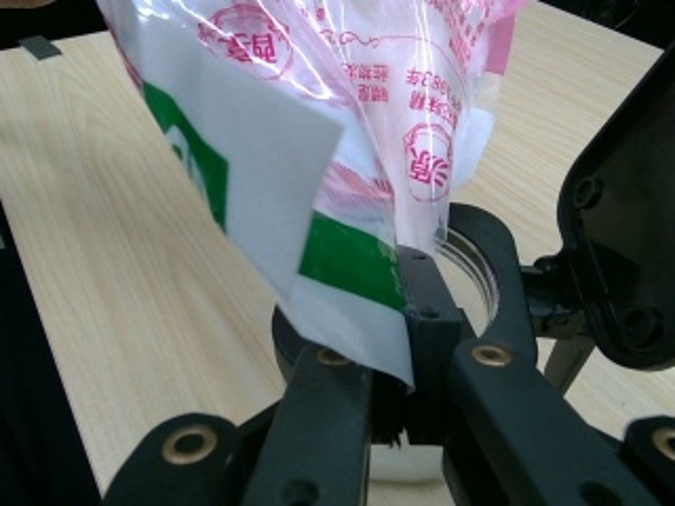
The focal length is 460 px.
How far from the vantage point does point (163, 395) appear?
199 mm

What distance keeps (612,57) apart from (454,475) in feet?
1.688

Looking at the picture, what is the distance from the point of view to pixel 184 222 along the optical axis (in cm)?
27.1

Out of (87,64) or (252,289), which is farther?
(87,64)

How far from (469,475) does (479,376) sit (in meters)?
0.016

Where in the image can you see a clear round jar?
[477, 254]

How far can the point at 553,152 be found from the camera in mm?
334

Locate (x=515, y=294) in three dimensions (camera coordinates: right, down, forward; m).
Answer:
(0.054, 0.012, 0.137)

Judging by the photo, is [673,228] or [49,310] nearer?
[673,228]

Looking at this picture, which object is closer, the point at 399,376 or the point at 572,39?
the point at 399,376

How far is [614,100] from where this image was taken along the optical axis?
0.393 m

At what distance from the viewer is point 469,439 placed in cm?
7.1

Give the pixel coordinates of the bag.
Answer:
[363,95]

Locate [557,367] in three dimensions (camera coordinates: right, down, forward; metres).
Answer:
(0.080, 0.042, 0.164)

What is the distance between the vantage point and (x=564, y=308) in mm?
131

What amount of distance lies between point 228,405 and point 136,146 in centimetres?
21.0

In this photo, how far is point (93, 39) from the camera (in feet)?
1.425

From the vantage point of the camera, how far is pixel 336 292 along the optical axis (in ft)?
0.247

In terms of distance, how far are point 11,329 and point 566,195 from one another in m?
0.337
